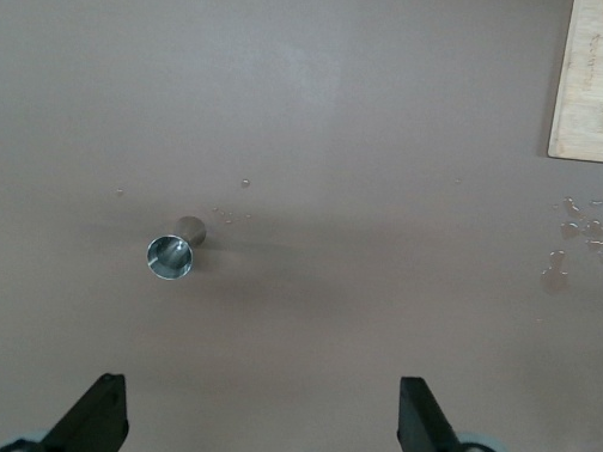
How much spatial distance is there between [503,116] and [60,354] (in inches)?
25.69

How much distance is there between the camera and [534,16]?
55.3 cm

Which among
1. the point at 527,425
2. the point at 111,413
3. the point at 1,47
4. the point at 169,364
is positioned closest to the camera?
the point at 111,413

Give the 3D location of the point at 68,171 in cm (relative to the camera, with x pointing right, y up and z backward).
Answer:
(-28.6, 6.7, -56.0)

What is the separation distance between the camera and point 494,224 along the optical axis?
61.2cm

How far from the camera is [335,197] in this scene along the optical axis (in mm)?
591

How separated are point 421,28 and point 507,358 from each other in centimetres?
46.1

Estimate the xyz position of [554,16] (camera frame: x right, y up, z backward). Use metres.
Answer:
(0.308, 0.256, -0.555)

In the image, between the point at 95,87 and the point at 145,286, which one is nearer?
the point at 95,87

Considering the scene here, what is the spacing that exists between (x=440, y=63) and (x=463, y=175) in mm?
142

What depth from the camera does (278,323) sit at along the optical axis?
0.62 metres

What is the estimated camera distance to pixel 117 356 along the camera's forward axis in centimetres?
62.0

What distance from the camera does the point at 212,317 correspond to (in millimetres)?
617

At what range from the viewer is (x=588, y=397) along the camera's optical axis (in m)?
0.68

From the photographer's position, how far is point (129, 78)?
1.772 feet

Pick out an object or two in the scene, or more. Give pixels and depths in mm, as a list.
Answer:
- metal jigger (172, 255): 511 mm
- wooden cutting board (578, 96): 562 mm

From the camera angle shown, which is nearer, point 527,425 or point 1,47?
point 1,47

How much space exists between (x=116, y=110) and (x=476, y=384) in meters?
0.61
